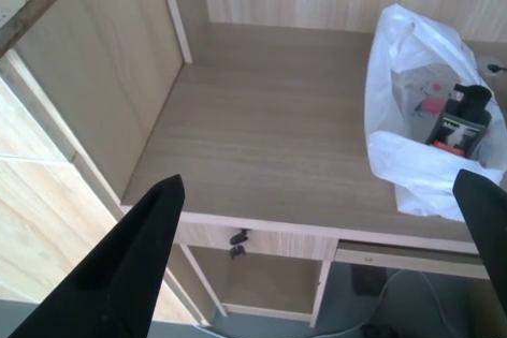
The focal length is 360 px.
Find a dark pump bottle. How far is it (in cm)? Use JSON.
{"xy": [460, 129], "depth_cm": 48.1}
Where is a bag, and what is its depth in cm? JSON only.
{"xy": [421, 60], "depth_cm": 58.5}
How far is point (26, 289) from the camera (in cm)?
95.0
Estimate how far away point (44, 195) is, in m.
0.485
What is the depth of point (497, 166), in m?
0.449
